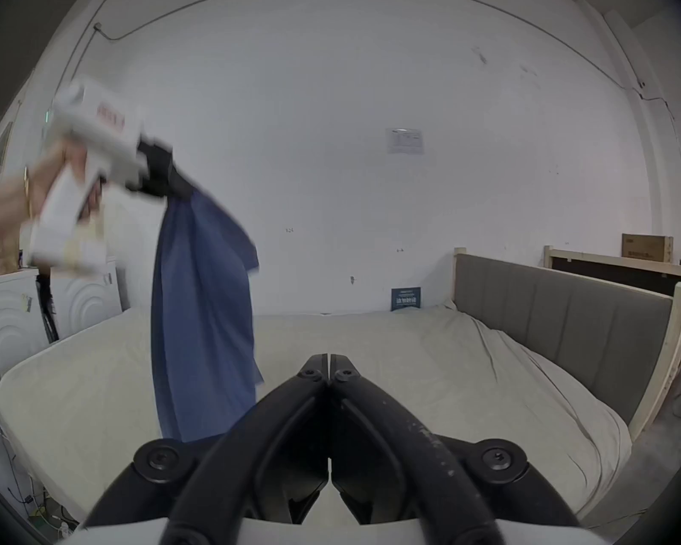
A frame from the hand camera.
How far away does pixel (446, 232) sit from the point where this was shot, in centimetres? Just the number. 131.0
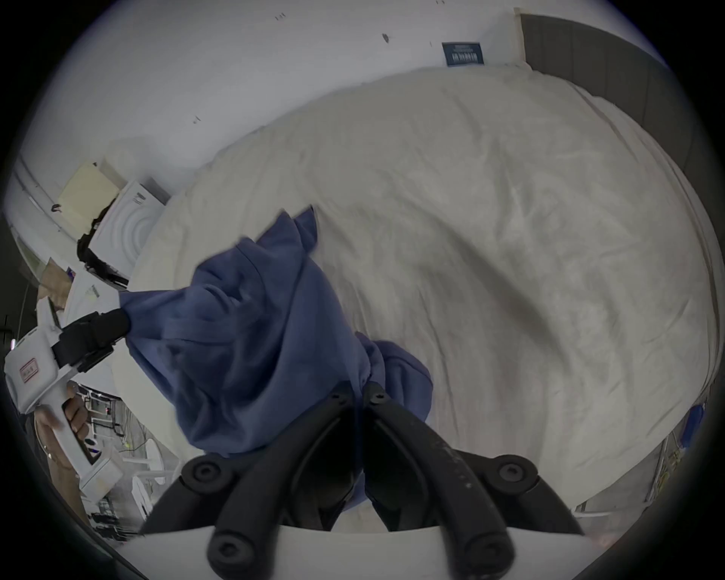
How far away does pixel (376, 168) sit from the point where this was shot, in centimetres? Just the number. 24.3
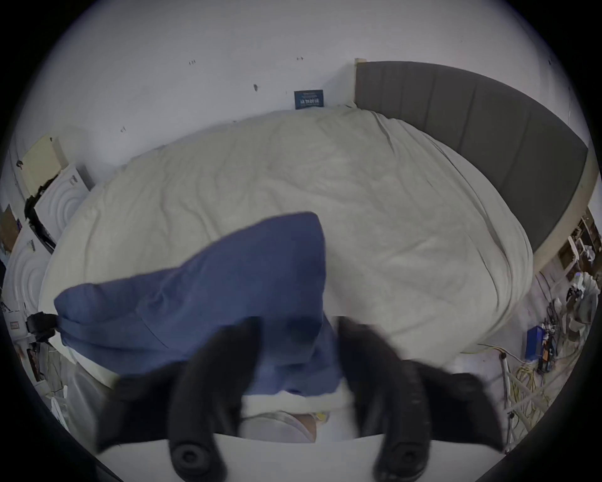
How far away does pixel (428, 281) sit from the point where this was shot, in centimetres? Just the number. 18.8
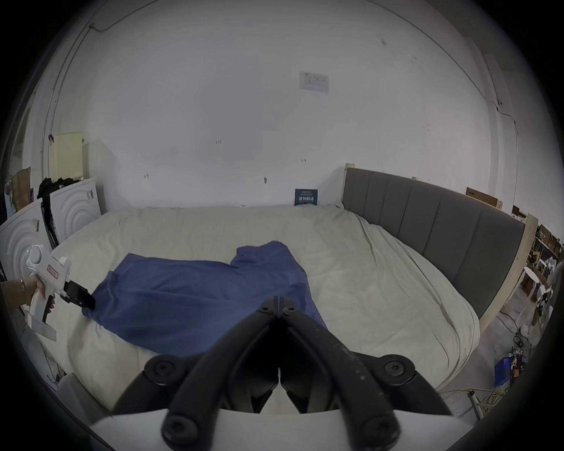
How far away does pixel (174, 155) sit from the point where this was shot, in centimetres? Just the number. 99.1
